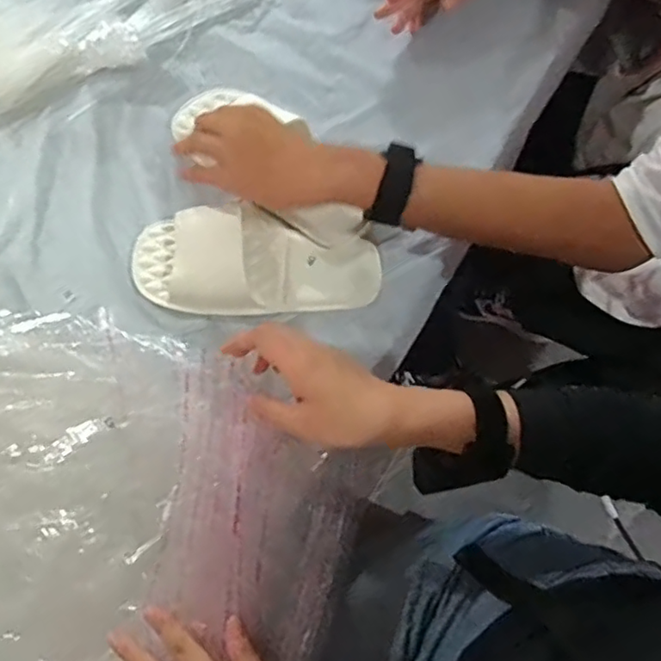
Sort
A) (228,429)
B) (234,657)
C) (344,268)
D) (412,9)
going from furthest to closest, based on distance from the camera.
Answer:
(412,9)
(344,268)
(228,429)
(234,657)

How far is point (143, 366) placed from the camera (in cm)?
49.4

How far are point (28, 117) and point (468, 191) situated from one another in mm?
479

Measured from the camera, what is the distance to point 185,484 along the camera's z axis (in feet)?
1.536

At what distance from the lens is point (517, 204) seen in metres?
0.464

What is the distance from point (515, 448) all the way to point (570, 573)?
0.373ft

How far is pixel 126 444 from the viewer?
0.475 metres

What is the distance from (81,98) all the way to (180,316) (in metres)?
0.286

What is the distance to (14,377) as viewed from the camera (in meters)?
0.488

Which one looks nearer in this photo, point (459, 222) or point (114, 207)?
point (459, 222)

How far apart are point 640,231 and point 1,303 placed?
1.817ft

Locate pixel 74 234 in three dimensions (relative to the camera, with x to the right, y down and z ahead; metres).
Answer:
(-0.256, -0.096, 0.576)

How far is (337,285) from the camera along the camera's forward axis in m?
0.550

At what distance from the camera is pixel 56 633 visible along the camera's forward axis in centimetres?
43.3

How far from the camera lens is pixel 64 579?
445 mm

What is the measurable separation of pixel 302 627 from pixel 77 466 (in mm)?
216

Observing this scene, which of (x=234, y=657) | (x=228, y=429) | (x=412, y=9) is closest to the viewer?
(x=234, y=657)

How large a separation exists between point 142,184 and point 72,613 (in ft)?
1.290

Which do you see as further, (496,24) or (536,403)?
(496,24)

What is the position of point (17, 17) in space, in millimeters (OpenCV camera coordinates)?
(-350, -350, 638)

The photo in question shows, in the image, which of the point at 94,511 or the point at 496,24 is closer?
the point at 94,511

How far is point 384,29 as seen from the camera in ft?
2.137

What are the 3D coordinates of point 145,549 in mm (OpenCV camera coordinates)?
(-140, 166, 446)
